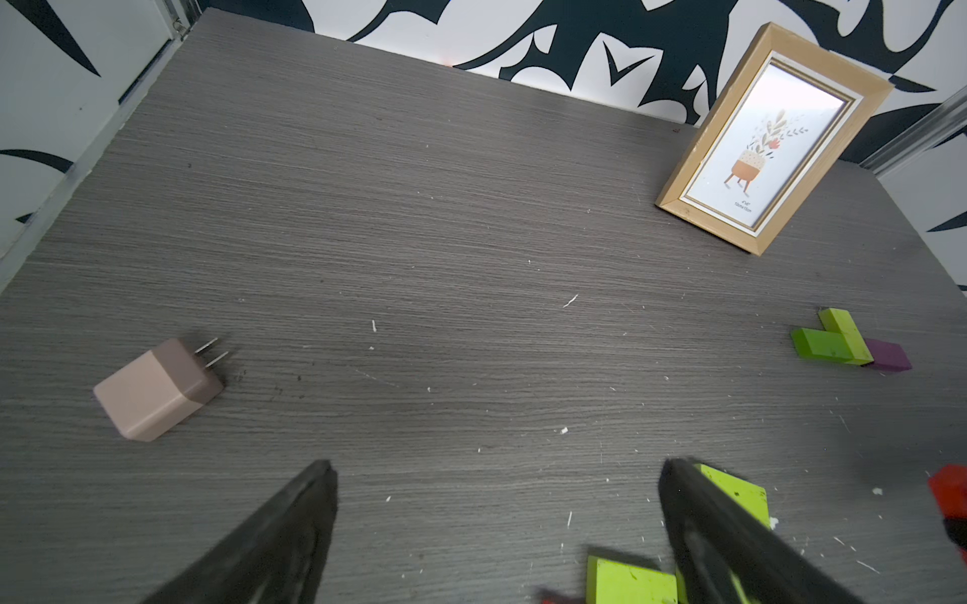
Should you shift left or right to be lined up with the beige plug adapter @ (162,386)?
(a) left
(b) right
a
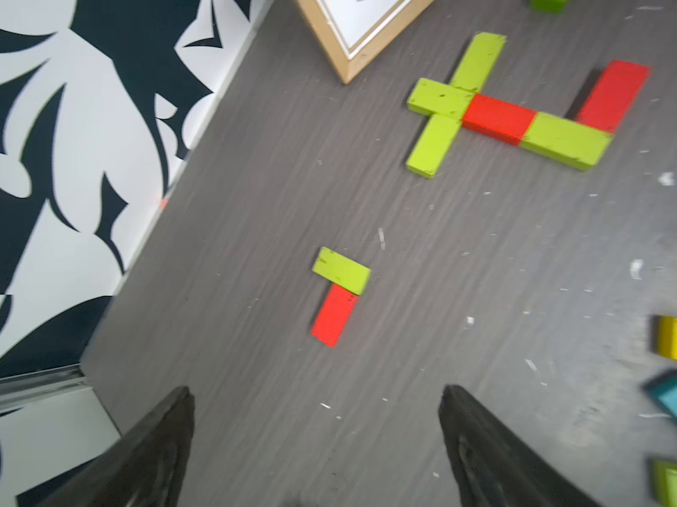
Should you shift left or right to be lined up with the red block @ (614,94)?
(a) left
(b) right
b
